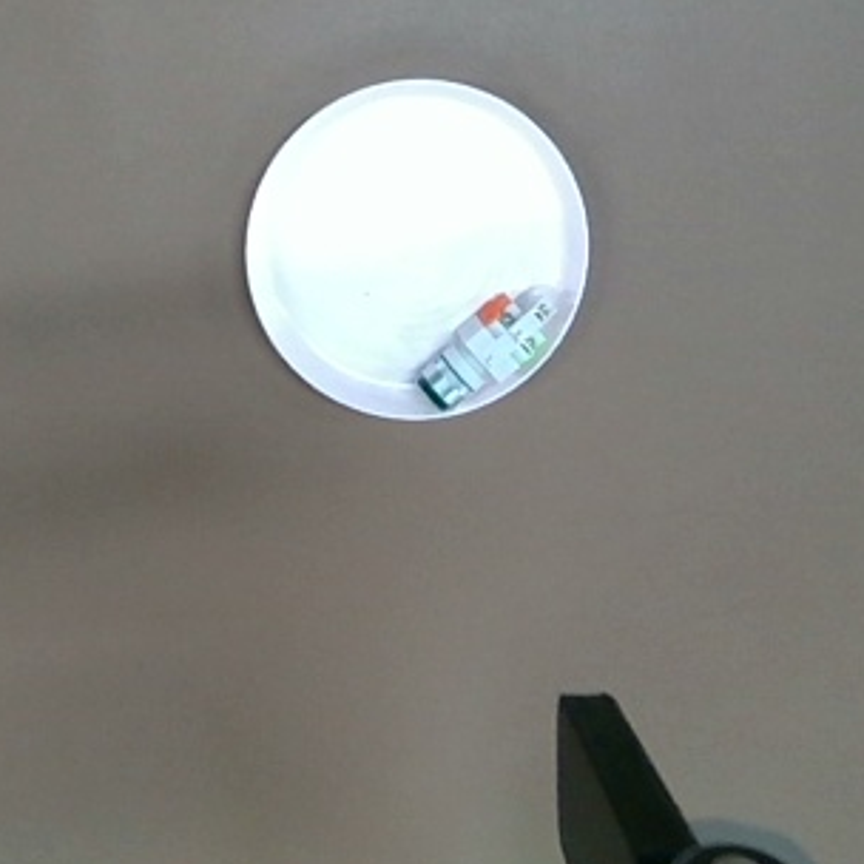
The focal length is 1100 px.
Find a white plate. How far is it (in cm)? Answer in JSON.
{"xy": [419, 200], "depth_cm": 59.9}
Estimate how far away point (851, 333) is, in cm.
61.6
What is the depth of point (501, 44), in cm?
58.9
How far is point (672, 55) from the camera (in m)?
0.59
